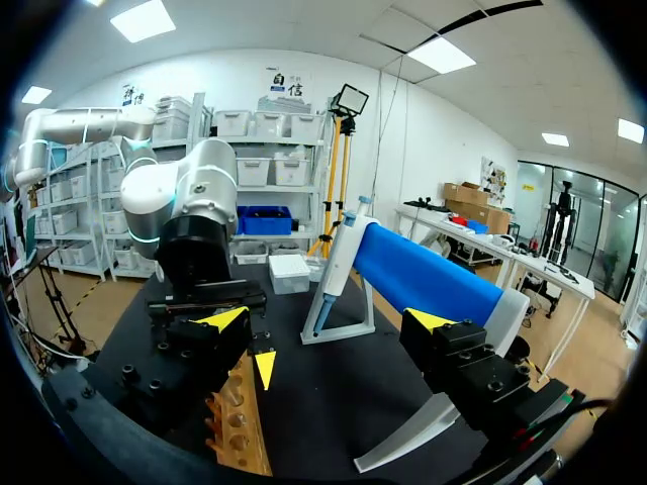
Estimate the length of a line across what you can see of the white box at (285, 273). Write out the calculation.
Real size ~ 10.6 cm
Edge pixels: (270, 275), (308, 272)
Size in pixels = sqrt((308 - 270)**2 + (275 - 272)**2) = 38 px
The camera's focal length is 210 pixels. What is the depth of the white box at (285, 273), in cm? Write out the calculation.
Distance = focal length * real size / size in pixels = 210 * 10.6 / 38 = 58.6 cm
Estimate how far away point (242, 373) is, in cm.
22.2
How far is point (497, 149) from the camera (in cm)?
319.9
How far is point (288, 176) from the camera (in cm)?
171.0
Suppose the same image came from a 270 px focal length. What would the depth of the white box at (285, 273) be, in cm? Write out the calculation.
Distance = focal length * real size / size in pixels = 270 * 10.6 / 38 = 75.3 cm
